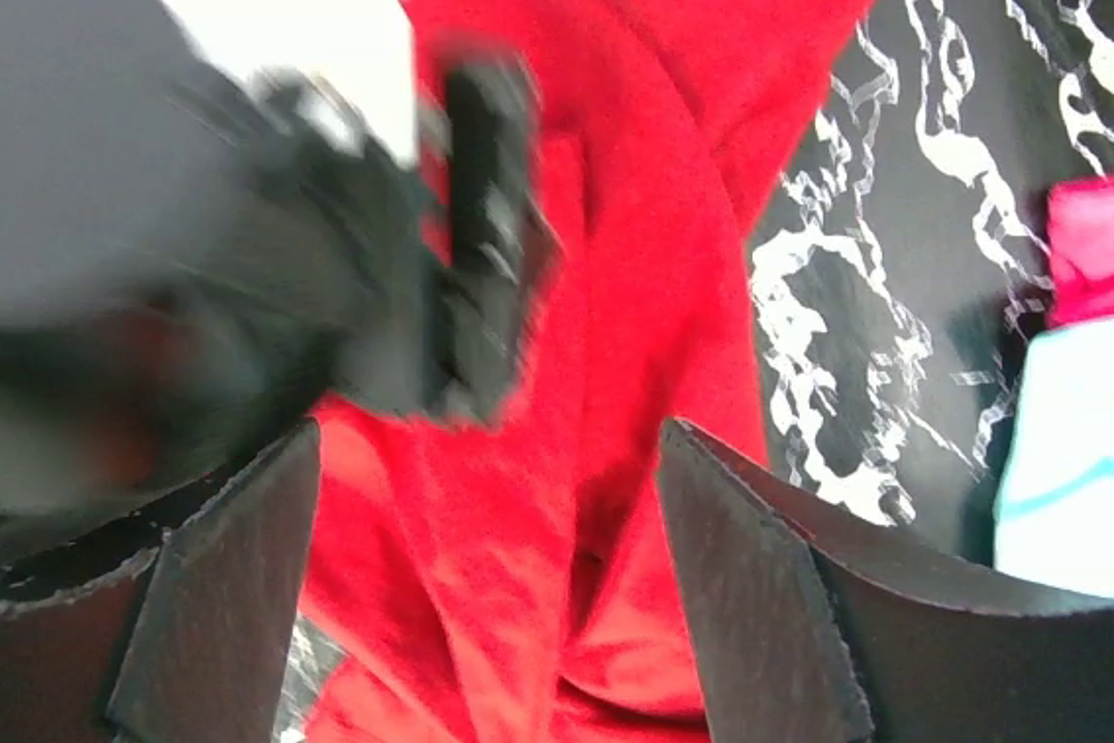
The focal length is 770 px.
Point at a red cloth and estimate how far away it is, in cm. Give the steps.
Position in the image: (1081, 207)
Endpoints: (1081, 181), (1081, 321)
Apparent span = 321 − 181 = 140 px
Physical span ≈ 5.6 cm
Depth = focal length × physical span / apparent span = 770 × 5.6 / 140 = 30.8 cm
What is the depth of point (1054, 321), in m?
0.301
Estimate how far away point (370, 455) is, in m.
0.340
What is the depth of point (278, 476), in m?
0.122
